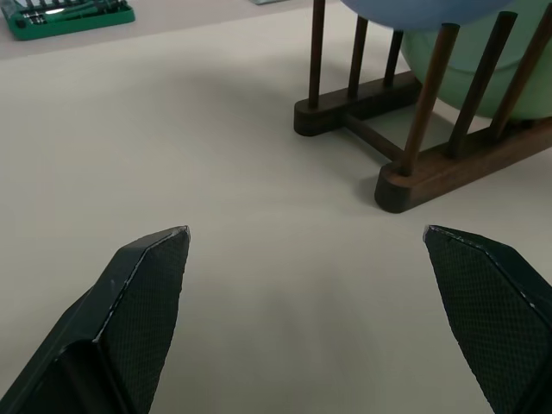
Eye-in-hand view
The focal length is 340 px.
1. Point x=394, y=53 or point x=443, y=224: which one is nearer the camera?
From the camera's viewpoint, the closer of point x=394, y=53 and point x=443, y=224 is point x=443, y=224.
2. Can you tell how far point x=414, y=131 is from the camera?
Point x=414, y=131 sits 16.7 cm from the camera.
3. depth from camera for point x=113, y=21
From where the picture was taken, point x=113, y=21 is about 46.9 cm away.
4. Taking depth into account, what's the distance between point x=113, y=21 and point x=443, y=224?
In the real scene, point x=113, y=21 and point x=443, y=224 are separated by 50.8 cm, point to point.
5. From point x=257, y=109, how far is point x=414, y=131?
Between point x=257, y=109 and point x=414, y=131, the distance is 14.1 cm.
